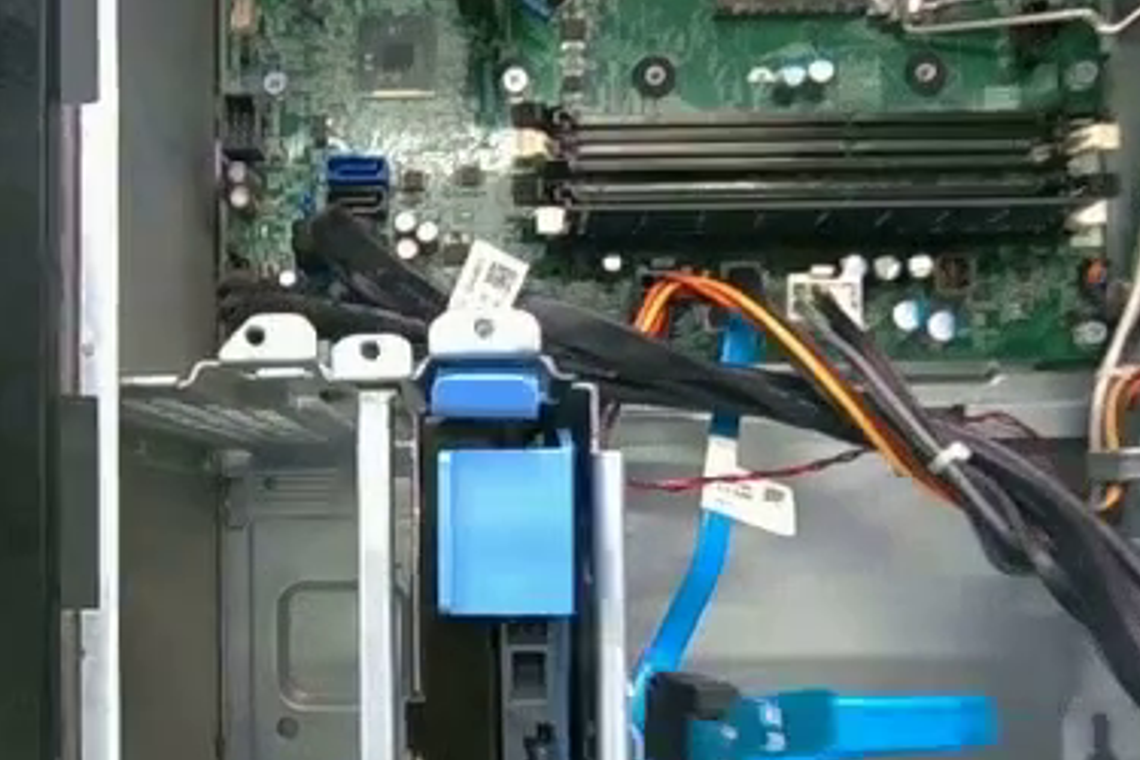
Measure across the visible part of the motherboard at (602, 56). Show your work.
True span ≈ 24.5 cm
Edges: (223, 56), (1102, 56)
Apparent span = 1102 − 223 = 879 px
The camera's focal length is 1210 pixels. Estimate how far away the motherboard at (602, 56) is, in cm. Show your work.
Distance = focal length × true span ÷ apparent span = 1210 × 24.5 ÷ 879 = 33.7 cm
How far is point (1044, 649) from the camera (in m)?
0.346
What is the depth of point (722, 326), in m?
0.309
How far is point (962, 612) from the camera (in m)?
0.347
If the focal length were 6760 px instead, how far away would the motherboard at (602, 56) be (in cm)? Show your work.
Distance = focal length × true span ÷ apparent span = 6760 × 24.5 ÷ 879 = 188.4 cm
